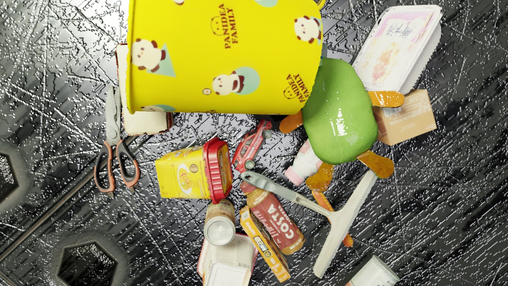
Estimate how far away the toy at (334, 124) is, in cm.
64.4
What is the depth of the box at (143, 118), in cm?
67.8
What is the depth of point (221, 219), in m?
0.682
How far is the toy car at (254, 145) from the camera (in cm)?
72.1
